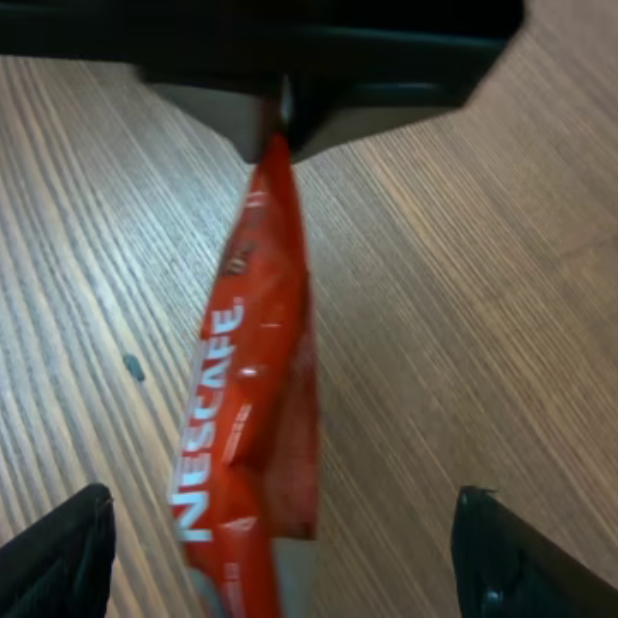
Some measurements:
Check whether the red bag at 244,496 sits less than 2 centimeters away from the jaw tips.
yes
